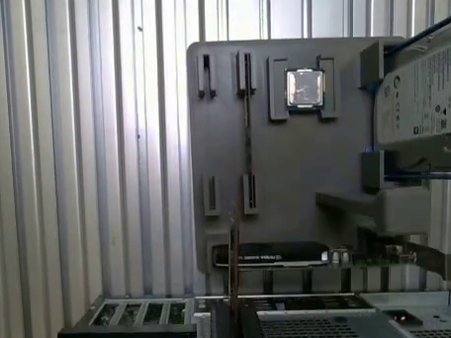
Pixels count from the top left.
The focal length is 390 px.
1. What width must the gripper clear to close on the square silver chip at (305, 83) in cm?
Probably around 3 cm.
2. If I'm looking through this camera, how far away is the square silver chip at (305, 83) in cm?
The camera is 35 cm from the square silver chip at (305, 83).
